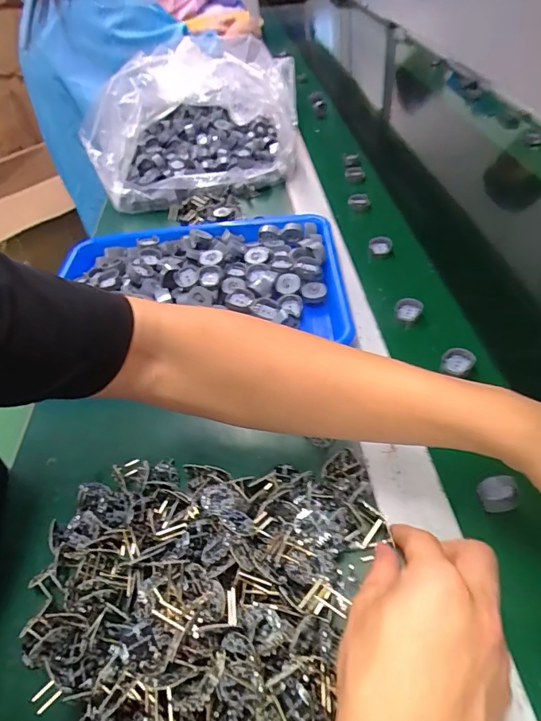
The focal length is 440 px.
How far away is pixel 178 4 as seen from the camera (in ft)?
4.735

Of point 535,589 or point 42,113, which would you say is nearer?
point 535,589

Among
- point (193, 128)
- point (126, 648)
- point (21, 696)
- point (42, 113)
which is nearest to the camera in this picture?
point (126, 648)

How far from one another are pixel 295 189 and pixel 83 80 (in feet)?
1.996

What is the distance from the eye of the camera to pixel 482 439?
25.0 cm

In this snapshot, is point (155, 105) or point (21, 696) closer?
point (21, 696)

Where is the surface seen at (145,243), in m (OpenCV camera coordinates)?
(-0.152, -0.142, 0.539)

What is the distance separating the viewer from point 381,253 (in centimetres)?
55.7

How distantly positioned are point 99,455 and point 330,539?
209 mm

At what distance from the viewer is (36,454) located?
15.03 inches

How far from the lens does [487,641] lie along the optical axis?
7.94 inches

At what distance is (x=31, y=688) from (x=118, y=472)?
13.8 cm

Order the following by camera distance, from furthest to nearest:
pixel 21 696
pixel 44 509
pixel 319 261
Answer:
pixel 319 261, pixel 44 509, pixel 21 696

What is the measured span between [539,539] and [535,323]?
1.032 meters

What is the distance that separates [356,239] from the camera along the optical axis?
0.573 m

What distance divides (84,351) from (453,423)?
21.4 cm

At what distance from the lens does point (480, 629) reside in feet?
0.661

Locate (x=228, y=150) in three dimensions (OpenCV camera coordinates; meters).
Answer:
(-0.068, -0.342, 0.723)

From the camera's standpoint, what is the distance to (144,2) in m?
0.926

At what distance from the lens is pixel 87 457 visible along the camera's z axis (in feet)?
1.238

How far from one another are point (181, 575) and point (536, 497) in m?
0.248

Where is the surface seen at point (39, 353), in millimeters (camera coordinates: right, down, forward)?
(-126, -4, 241)

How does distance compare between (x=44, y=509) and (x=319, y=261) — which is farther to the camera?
(x=319, y=261)
